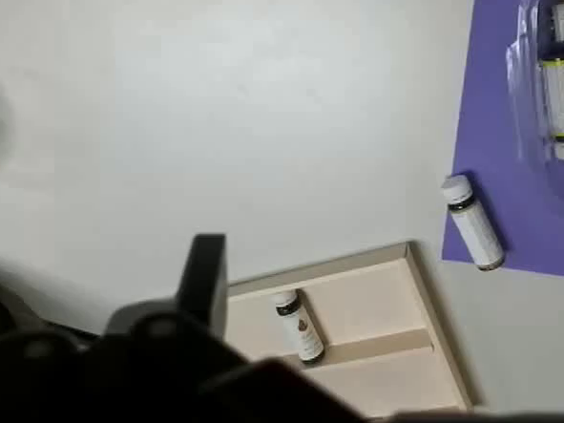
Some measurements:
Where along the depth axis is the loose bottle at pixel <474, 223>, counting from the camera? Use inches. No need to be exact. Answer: It's 21 in away.
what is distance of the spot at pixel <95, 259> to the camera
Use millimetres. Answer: Around 682 mm.
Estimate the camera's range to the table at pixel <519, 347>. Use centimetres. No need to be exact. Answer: I'd say 61 cm.
